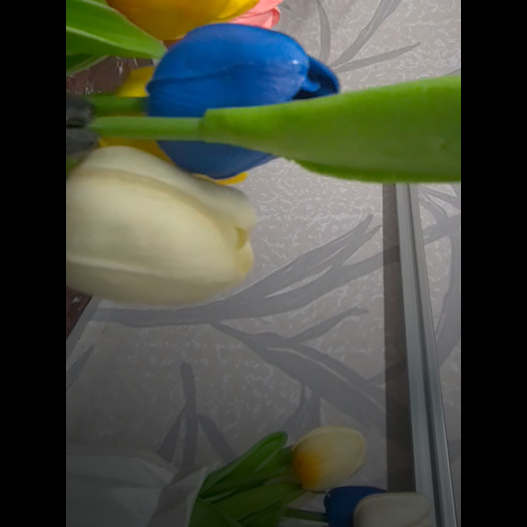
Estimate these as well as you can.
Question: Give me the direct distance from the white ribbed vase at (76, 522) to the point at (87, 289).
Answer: 27.9 cm

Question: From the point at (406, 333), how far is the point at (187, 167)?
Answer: 44.4 cm

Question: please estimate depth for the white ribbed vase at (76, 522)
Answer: 33.5 cm

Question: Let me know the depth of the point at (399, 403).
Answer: 50.9 cm

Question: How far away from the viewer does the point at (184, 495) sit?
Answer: 33.2 cm

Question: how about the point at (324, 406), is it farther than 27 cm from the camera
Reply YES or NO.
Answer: YES

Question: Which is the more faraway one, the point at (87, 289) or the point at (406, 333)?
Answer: the point at (406, 333)

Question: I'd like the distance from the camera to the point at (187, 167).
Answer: 10.5 cm

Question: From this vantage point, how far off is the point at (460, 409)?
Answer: 49.1 cm

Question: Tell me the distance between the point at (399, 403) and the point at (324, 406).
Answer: 7.4 cm

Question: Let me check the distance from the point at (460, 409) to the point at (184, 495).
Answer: 28.2 cm

